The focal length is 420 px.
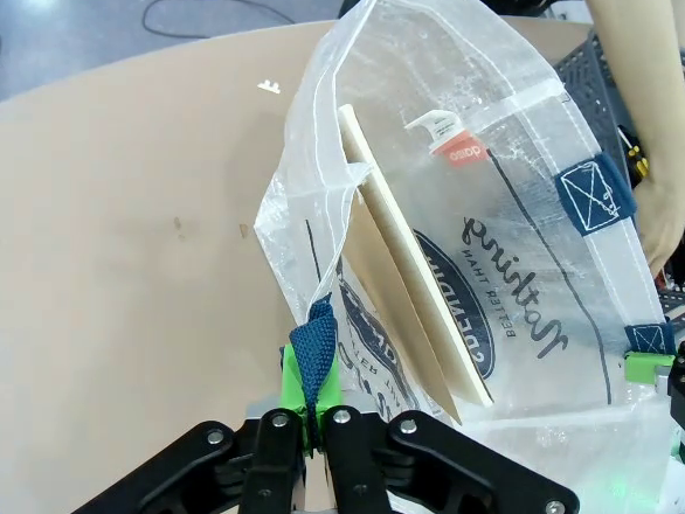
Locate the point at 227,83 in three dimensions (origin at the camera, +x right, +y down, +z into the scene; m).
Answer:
(-0.107, -0.162, 0.364)

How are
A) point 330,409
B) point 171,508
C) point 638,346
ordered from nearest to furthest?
1. point 171,508
2. point 330,409
3. point 638,346

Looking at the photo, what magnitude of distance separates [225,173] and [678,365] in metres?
0.380

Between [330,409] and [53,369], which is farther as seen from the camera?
[53,369]

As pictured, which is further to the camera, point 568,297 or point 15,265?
point 15,265

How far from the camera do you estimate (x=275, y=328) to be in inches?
14.48

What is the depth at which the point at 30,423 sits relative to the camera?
1.040 ft

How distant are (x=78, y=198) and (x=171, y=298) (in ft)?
0.427

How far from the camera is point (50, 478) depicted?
0.318 metres

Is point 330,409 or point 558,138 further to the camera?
point 558,138

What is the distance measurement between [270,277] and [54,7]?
154.4 cm

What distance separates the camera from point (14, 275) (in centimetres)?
32.0

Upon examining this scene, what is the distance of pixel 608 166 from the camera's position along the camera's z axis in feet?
0.608

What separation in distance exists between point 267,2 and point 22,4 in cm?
98.7

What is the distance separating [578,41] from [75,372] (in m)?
0.694

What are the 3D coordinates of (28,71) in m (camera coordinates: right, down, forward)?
(-1.090, -0.652, 1.086)

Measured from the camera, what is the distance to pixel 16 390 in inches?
12.43

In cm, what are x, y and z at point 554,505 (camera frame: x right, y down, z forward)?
(4.6, 5.3, 7.2)

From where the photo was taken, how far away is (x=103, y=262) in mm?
339

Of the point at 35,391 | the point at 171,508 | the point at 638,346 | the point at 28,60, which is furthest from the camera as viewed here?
the point at 28,60

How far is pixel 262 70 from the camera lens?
1.214 ft

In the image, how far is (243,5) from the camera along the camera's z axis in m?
1.227

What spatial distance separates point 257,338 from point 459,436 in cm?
28.8
